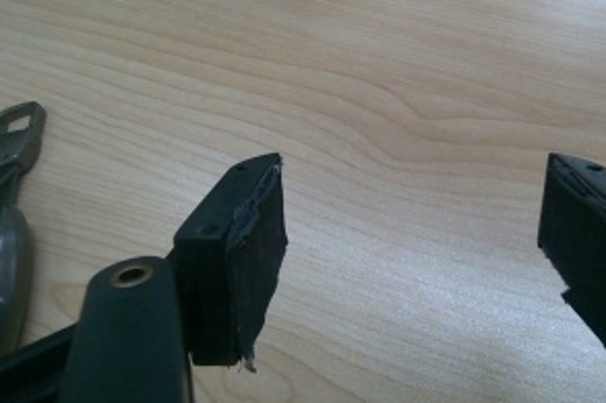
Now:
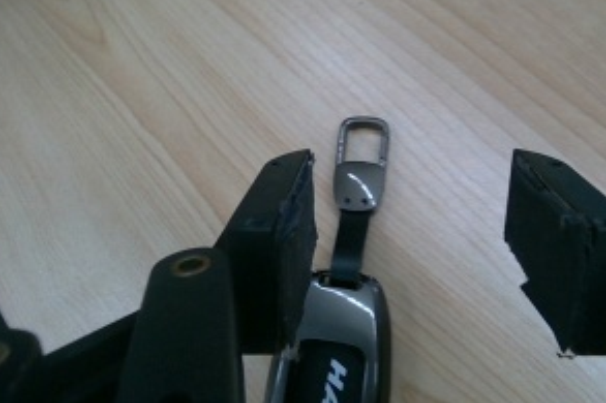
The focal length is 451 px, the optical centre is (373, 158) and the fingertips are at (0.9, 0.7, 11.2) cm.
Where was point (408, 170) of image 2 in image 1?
[63, 130]
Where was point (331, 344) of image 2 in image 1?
out of view
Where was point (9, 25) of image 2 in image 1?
out of view
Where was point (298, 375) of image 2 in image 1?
out of view
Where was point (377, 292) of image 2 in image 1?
[17, 221]
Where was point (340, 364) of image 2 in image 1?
out of view
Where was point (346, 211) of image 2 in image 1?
out of view
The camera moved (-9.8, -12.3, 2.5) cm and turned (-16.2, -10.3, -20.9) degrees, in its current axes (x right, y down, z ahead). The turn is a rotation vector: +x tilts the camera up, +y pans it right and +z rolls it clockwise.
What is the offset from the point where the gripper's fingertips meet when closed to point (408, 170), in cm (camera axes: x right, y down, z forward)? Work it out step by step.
In image 1: (63, 130)
Lens distortion: small
With the camera's turn undone = (63, 130) rotated by (16.2, 10.3, 20.9) degrees = (200, -89)
Shift in y = -89 - 170 = -259 px
Pixels from centre = -89 - 158 = -247 px
Depth = (focal length × move down - pixels from centre × move ahead) / shift = (451 × (-12.3) - (-247) × 2.5) / (-259) = (-5547.3 - (-617.5)) / (-259) = -4929.8 / (-259) = 19.0 cm
Right of the camera = (x - centre x) × depth / focal length = (408 - 373) × 19.0 / 451 = 1.5 cm
Down from the camera = (y - centre y) × depth / focal length = (170 - 158) × 19.0 / 451 = 0.5 cm
Offset = (right, down, depth) - fingertips = (1.5, 0.5, 19.0) - (0.9, 0.7, 11.2) = (0.6, -0.2, 7.8) cm
Is that point where the fingertips would close? no
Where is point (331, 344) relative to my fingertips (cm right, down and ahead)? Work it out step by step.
In image 1: out of view, so can't triangulate
Estimated depth ≈ 15.0 cm
Right of the camera = (x - centre x) × depth / focal length = (331 - 373) × 15.0 / 451 = -1.4 cm
Down from the camera = (y - centre y) × depth / focal length = (344 - 158) × 15.0 / 451 = 6.2 cm
Offset = (right, down, depth) - fingertips = (-1.4, 6.2, 15.0) - (0.9, 0.7, 11.2) = (-2.3, 5.5, 3.8) cm
Is that point where the fingertips would close? no
